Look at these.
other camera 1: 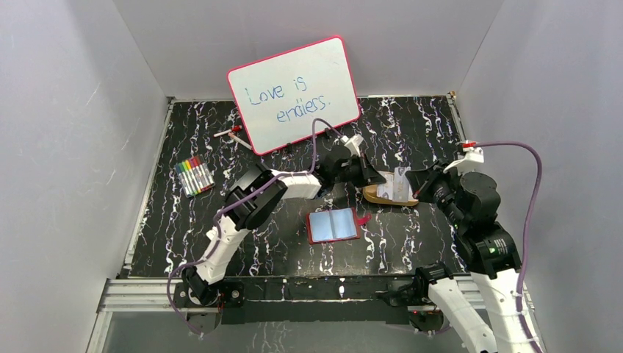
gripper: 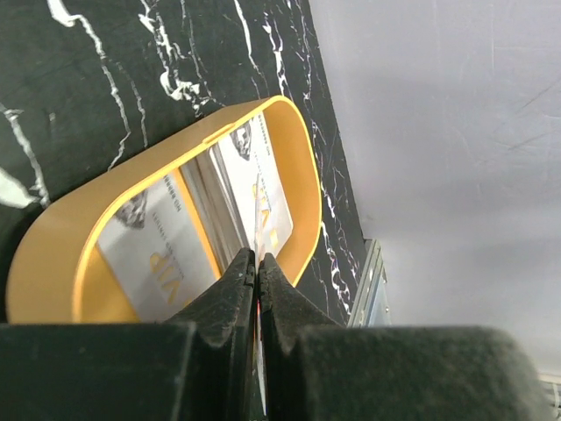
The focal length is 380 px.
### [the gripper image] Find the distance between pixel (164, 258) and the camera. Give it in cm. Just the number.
17.8

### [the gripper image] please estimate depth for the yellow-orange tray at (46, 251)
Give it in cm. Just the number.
10.7

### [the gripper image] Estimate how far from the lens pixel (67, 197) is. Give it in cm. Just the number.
12.7

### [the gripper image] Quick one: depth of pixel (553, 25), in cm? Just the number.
35.1

